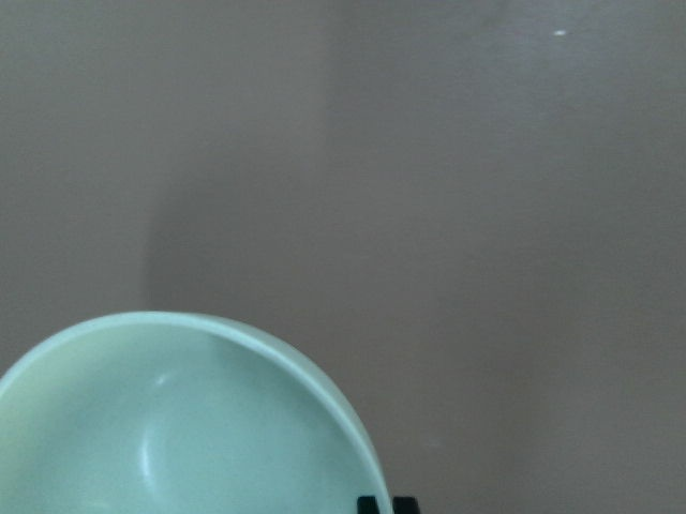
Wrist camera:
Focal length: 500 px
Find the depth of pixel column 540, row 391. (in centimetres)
23.8 cm from the camera.

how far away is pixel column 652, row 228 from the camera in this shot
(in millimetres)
Close to 230 mm.

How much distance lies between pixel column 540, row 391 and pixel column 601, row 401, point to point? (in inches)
~1.1 in

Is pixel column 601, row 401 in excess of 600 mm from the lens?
no

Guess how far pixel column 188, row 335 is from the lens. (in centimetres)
Pixel column 188, row 335 sits about 20.1 cm away.

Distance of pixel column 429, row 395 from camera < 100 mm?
no

